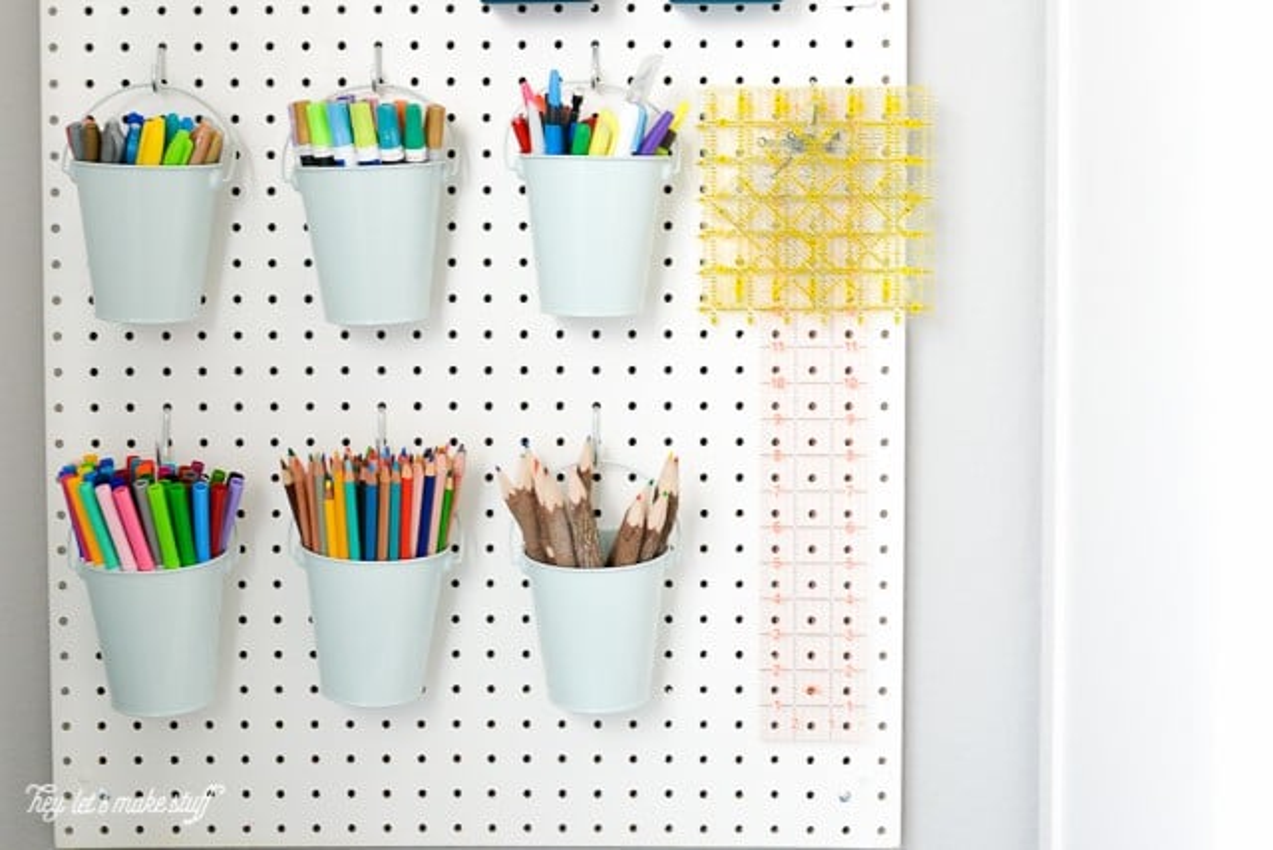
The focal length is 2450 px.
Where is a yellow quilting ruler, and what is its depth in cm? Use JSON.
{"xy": [814, 200], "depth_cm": 172.7}
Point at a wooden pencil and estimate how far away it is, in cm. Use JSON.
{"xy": [553, 520], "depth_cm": 167.6}
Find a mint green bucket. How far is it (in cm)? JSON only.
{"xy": [372, 624], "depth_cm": 168.6}
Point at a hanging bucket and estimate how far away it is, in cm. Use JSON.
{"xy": [150, 229], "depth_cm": 166.5}
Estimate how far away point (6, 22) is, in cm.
170.7
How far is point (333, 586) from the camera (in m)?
1.68
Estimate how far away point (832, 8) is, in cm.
173.1
